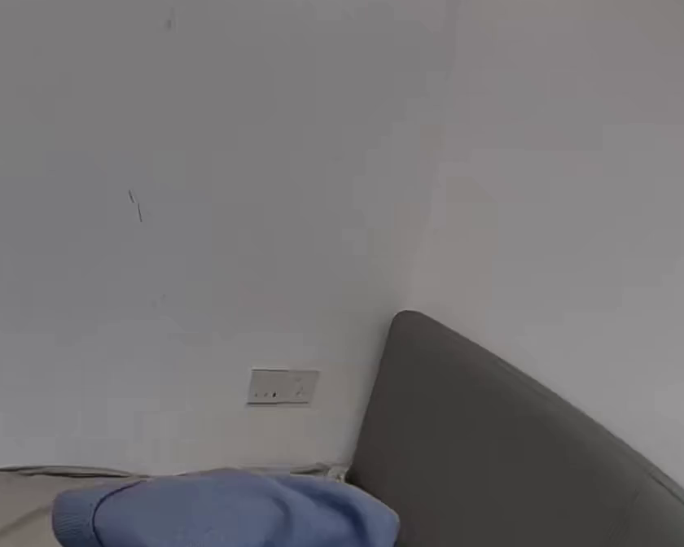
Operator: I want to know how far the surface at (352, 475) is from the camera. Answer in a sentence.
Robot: The distance from the camera to the surface at (352, 475) is 1193mm.
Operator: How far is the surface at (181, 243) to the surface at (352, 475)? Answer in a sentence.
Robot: The vector from the surface at (181, 243) to the surface at (352, 475) has a length of 766mm.
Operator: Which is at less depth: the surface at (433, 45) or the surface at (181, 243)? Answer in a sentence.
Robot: Weighing the surface at (433, 45) against the surface at (181, 243) for camera distance, the nearer is the surface at (181, 243).
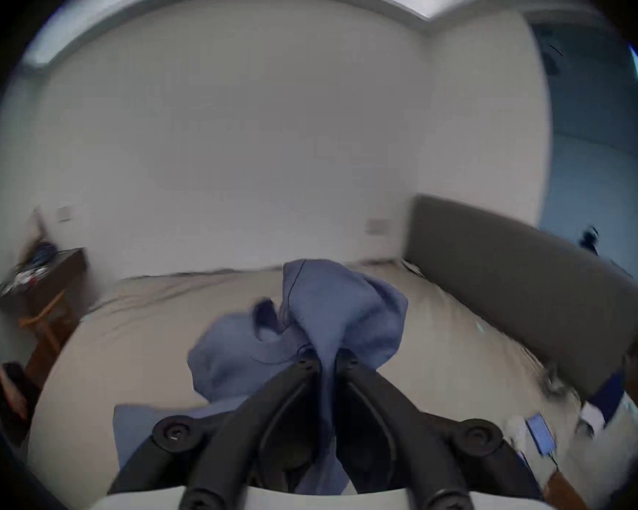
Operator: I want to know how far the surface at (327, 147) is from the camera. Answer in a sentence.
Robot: The distance from the camera to the surface at (327, 147) is 1043mm.
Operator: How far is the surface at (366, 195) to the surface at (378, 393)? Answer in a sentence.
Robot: The vector from the surface at (366, 195) to the surface at (378, 393) has a length of 1251mm.
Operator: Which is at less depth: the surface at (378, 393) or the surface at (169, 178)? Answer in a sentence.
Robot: Weighing the surface at (378, 393) against the surface at (169, 178) for camera distance, the nearer is the surface at (378, 393).
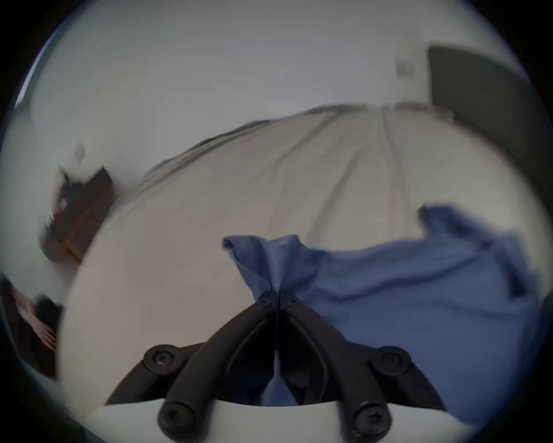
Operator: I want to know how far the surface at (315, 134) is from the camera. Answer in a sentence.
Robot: The distance from the camera to the surface at (315, 134) is 477mm.
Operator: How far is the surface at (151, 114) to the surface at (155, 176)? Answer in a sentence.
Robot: The vector from the surface at (151, 114) to the surface at (155, 176) has a length of 367mm.
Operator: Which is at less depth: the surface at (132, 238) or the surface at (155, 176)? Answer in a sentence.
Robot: Weighing the surface at (132, 238) against the surface at (155, 176) for camera distance, the nearer is the surface at (132, 238).
